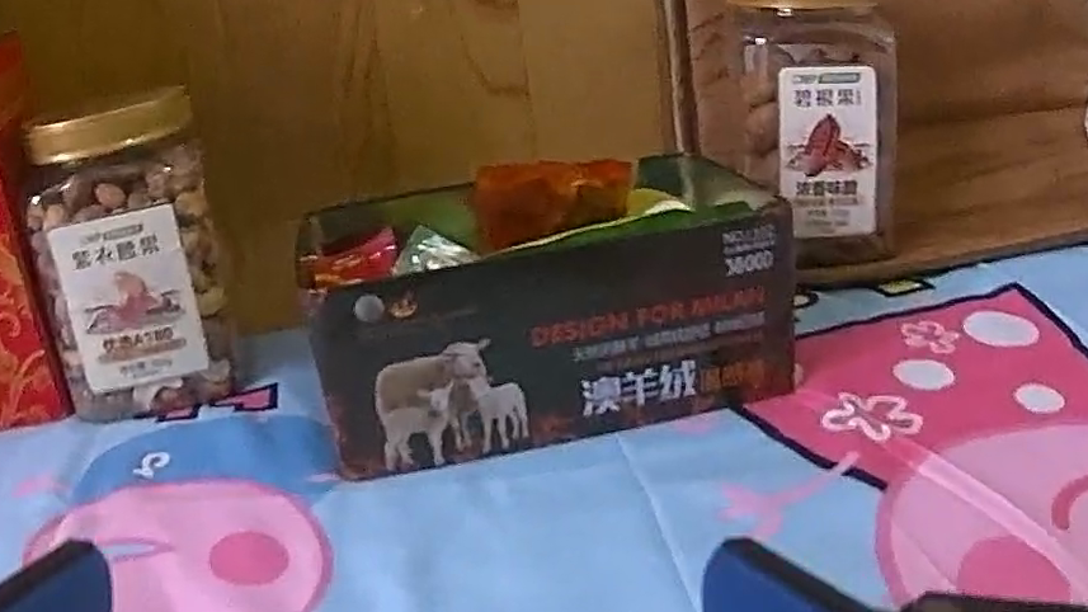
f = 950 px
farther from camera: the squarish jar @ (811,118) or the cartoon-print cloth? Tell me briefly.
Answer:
The farther one is the squarish jar.
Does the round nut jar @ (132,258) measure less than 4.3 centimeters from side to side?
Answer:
no
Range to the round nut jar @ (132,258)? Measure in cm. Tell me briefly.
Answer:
Somewhere near 42.3 centimeters.
